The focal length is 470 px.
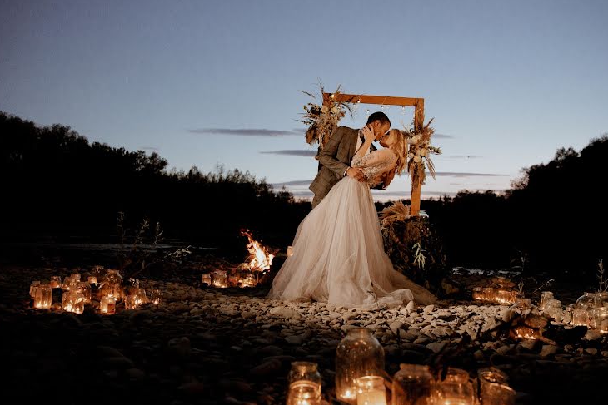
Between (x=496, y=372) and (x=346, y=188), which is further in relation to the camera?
(x=346, y=188)

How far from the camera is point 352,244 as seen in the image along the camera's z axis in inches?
251

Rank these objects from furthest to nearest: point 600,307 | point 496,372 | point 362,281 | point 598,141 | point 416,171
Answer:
point 598,141
point 416,171
point 362,281
point 600,307
point 496,372

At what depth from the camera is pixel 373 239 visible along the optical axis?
663 cm

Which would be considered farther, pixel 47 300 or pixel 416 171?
pixel 416 171

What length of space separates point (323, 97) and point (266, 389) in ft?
17.1

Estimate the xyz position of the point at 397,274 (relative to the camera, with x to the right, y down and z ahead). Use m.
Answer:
(1.34, 1.04, 6.80)

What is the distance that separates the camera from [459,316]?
5.49 m

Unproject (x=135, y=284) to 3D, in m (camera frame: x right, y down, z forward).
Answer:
(-2.03, 0.99, 5.60)

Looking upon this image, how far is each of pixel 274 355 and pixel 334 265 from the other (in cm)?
279

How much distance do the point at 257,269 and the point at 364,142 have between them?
3.76 meters

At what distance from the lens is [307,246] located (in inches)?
261

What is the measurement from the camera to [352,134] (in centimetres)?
674

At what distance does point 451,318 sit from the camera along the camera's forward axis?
5.33 metres

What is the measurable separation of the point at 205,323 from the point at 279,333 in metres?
0.82

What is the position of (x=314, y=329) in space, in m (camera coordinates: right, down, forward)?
(0.10, 1.22, 4.54)

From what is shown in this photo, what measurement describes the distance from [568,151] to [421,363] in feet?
93.8

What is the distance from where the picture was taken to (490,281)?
8708 mm

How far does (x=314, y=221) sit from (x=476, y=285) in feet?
12.6

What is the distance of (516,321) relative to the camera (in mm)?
4399

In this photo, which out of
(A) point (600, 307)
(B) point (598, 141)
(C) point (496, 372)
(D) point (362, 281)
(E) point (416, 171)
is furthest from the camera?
(B) point (598, 141)

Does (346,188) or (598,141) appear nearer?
(346,188)

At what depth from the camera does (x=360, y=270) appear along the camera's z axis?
633 centimetres
